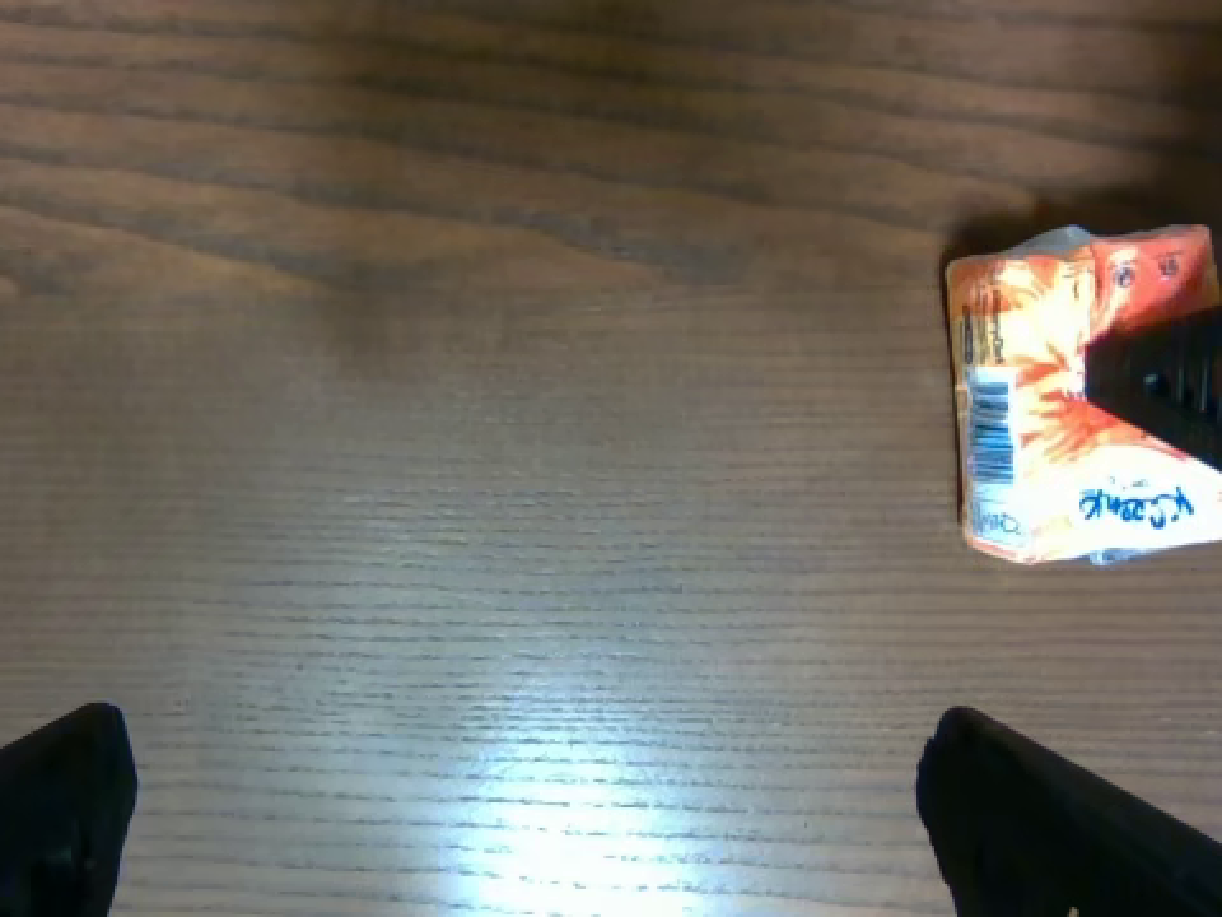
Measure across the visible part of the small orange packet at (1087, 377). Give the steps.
Real size ≈ 8.0 cm
Opposite edges: (1078, 227), (1099, 562)
Size in pixels = √((1099 - 1078)² + (562 - 227)²) = 336 px
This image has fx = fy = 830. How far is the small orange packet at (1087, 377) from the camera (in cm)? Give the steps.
Distance = focal length × real size / size in pixels = 830 × 8.0 / 336 = 19.8 cm
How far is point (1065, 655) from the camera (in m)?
0.224
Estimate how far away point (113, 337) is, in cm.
20.7
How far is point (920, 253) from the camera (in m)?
0.208
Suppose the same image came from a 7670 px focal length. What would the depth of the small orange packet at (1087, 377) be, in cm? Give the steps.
Distance = focal length × real size / size in pixels = 7670 × 8.0 / 336 = 182.6 cm
